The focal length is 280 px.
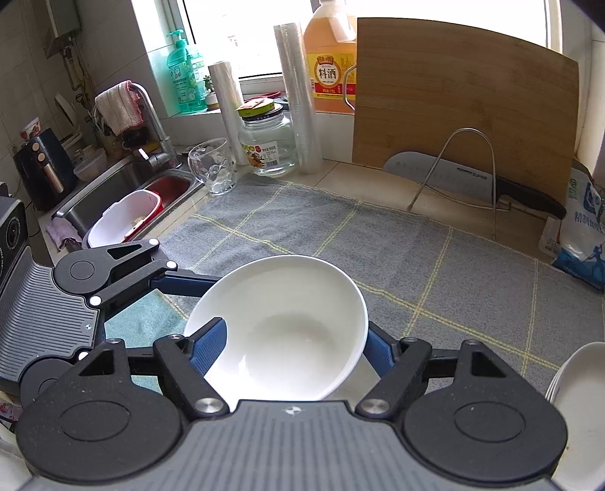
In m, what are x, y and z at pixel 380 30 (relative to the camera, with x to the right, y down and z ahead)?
(0.131, -0.340, 0.300)

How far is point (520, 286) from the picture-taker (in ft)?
0.905

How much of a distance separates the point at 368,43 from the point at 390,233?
297 millimetres

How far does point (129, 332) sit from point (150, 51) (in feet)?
2.682

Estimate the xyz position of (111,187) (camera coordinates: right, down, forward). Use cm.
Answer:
(-69.3, -27.3, 89.3)

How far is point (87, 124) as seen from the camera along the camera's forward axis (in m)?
1.042

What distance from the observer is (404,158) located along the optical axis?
0.377 metres

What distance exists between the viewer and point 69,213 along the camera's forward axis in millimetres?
765

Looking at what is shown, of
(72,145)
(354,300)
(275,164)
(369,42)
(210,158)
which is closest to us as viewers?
(354,300)

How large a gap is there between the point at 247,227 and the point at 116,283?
306mm

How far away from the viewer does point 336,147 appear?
0.530 m

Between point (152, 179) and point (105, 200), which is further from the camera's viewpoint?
point (105, 200)

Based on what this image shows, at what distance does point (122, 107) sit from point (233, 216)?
472mm

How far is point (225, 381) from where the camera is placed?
141mm

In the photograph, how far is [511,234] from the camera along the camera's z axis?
1.102 ft

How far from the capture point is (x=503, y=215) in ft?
1.203

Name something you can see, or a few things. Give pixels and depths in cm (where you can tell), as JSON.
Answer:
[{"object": "jar", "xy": [268, 143], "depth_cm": 49.2}, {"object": "bowl", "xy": [287, 302], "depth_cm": 16.8}, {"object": "sink", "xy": [100, 196], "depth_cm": 86.5}, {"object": "glass mug", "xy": [212, 166]}]

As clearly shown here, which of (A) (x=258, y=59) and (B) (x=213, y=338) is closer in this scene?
(B) (x=213, y=338)
